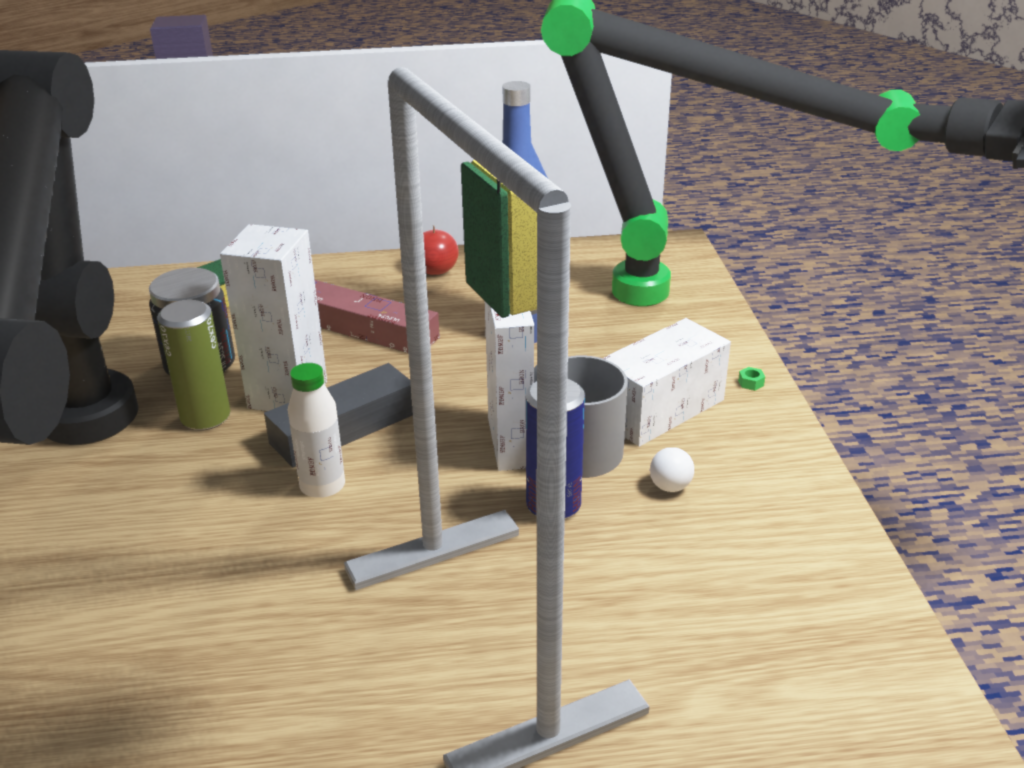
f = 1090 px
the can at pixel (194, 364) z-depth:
111.3 cm
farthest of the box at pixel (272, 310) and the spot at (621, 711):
the box at pixel (272, 310)
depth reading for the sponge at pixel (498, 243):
66.6 cm
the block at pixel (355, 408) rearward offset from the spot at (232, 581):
15.0 cm
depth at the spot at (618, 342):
129.9 cm
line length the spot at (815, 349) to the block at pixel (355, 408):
160.5 cm
